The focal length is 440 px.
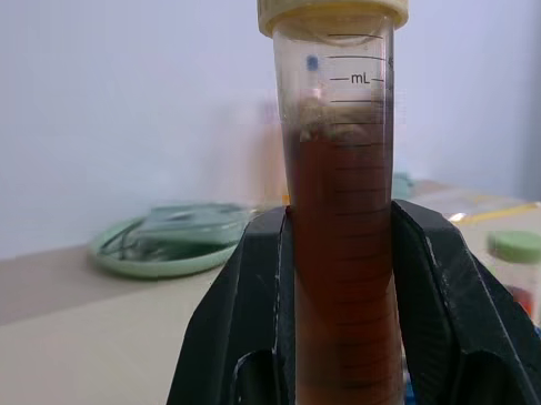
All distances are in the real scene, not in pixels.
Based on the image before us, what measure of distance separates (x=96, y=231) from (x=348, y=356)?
58.8 cm

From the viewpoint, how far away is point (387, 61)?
3.40 inches

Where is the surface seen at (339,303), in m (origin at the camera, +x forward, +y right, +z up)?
(0.092, 0.014, -0.021)

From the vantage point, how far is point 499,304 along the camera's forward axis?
0.205ft

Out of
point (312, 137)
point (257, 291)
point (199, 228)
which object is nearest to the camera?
point (257, 291)

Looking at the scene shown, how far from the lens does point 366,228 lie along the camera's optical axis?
8.9 cm

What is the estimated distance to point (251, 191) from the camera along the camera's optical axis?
2.414 feet

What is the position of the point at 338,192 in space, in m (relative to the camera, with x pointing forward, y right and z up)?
(0.088, 0.014, 0.002)

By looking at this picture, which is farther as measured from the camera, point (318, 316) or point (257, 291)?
point (318, 316)

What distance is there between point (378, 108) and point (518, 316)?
0.149 feet

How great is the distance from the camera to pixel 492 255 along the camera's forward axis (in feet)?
0.890

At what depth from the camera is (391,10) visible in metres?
0.082

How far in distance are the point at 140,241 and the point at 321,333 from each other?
0.470m

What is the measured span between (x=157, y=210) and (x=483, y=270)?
57.7 cm

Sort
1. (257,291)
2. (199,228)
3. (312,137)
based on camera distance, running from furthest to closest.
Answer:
(199,228) > (312,137) > (257,291)

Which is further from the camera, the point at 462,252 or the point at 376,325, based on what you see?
the point at 376,325

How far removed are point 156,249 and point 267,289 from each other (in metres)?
0.484

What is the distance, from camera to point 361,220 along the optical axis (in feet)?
0.291

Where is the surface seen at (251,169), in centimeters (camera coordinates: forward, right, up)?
(72.6, -3.0, 5.5)

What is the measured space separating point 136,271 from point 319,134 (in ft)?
1.494

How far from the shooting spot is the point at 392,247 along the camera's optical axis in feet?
0.303

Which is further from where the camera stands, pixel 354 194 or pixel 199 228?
pixel 199 228

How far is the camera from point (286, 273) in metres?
0.077
